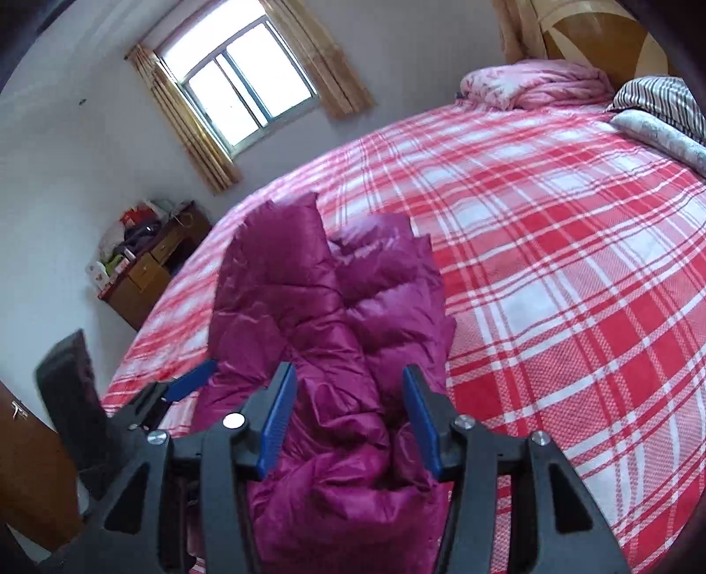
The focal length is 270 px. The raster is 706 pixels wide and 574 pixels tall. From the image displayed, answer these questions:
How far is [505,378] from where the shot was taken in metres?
0.16

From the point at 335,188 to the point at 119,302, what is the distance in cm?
206.4

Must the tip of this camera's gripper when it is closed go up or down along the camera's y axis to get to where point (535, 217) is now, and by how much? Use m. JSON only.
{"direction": "up", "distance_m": 0.135}

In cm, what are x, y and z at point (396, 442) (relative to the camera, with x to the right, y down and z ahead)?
(2.7, 7.4, 12.8)

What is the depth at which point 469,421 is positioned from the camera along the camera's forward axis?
7.4cm

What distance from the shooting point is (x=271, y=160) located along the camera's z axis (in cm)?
201.6

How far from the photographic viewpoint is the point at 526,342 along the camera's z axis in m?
0.17

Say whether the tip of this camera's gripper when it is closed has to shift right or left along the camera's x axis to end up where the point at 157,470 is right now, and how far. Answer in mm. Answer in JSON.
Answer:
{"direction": "left", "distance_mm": 52}

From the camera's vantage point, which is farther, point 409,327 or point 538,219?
point 538,219

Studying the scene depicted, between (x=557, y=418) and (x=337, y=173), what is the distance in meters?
0.83

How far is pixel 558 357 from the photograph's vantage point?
0.473ft

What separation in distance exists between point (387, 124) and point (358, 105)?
273mm

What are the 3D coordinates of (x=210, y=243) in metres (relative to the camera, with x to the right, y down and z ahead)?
(-0.577, -0.255, 1.049)

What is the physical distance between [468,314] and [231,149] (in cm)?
253.0

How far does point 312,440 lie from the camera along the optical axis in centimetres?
13.8

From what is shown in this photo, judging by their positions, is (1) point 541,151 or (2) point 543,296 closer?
(2) point 543,296

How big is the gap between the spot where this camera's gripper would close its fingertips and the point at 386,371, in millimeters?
33

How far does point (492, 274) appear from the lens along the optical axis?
23.2 centimetres

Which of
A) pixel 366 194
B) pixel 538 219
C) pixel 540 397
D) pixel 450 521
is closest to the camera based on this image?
pixel 450 521

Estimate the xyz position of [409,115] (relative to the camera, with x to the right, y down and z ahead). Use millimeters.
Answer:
(490, -1414, 1649)

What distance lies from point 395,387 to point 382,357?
0.065 ft

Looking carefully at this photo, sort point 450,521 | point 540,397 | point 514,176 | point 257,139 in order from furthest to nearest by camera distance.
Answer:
point 257,139
point 514,176
point 540,397
point 450,521

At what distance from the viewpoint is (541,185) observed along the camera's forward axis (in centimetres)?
27.7

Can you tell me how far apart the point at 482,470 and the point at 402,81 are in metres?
2.22

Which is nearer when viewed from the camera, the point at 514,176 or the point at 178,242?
the point at 514,176

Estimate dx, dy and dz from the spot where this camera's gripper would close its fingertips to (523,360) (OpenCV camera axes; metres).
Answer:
(0.128, 0.005, 0.032)

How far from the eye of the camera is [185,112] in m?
1.59
